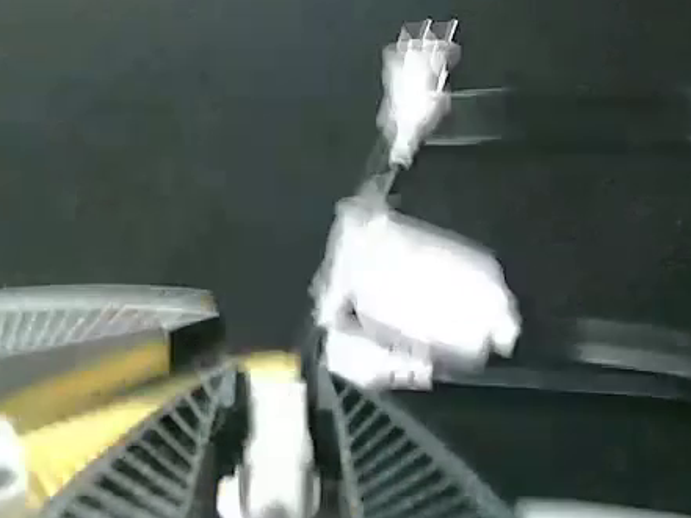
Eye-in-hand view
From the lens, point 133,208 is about 31.8 centimeters away.
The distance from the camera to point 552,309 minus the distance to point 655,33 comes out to -4.5 centimeters.
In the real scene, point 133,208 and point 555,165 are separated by 18.2 centimeters, point to point.
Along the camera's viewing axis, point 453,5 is 32.4 centimeters out.
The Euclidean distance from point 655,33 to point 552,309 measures 12.8 centimeters.
